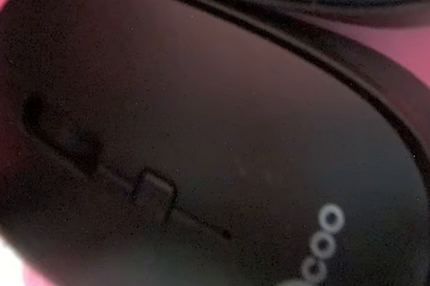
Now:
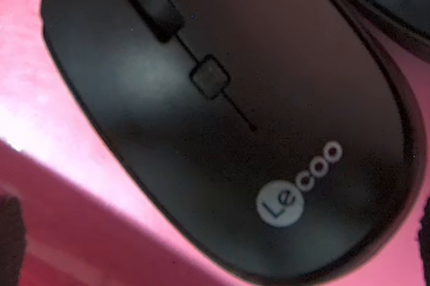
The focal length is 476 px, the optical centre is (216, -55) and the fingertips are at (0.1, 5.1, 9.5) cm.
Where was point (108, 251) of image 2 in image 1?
out of view
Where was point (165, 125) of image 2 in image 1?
[138, 270]
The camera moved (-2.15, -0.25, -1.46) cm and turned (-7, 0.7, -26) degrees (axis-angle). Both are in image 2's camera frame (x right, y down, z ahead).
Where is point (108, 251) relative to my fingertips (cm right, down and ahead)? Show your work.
In image 1: out of view, so can't triangulate
Depth ≈ 12.5 cm
Right of the camera ≈ -2.8 cm
Down from the camera ≈ 7.5 cm
Offset = (right, down, depth) - fingertips = (-2.8, 7.5, 12.5) - (0.1, 5.1, 9.5) = (-2.9, 2.4, 3.0) cm
Is that point where the fingertips would close? no
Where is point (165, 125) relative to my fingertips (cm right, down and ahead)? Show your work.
In image 1: (138, 270)
Lens distortion: small
With the camera's turn undone = (138, 270) rotated by (7, -0.7, 26) degrees = (23, 131)
Shift in x = 23 - 165 = -142 px
Pixels from centre = 23 - 216 = -193 px
Depth = (focal length × move right - pixels from centre × move ahead) / shift = (476 × (-2.15) - (-193) × (-1.46)) / (-142) = (-1023.4 - 281.78) / (-142) = -1305.18 / (-142) = 9.2 cm
Right of the camera ≈ -1.0 cm
Down from the camera ≈ 3.2 cm
Offset = (right, down, depth) - fingertips = (-1.0, 3.2, 9.2) - (0.1, 5.1, 9.5) = (-1.1, -1.9, -0.3) cm
Is that point where the fingertips would close? no
